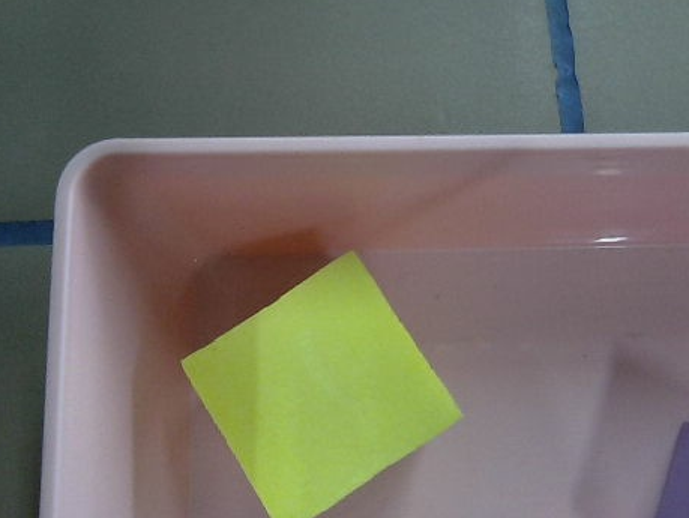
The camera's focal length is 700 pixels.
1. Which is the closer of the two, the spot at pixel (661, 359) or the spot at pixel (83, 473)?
The spot at pixel (83, 473).
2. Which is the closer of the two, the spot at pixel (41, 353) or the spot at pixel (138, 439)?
The spot at pixel (138, 439).
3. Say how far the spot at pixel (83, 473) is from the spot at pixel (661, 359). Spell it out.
Twenty-one centimetres.
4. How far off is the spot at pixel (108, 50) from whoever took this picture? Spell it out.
Thirty centimetres.
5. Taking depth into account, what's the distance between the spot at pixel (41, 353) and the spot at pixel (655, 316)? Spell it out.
Twenty-four centimetres.
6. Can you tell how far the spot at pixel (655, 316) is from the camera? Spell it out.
Twenty-seven centimetres.
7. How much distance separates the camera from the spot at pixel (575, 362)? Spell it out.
Twenty-seven centimetres.
